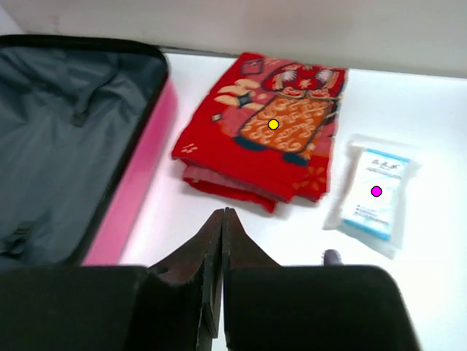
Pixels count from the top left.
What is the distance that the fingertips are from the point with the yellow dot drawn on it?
33.4 cm

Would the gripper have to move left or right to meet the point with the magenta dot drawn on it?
right

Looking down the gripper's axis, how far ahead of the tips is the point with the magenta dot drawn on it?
15.7 cm

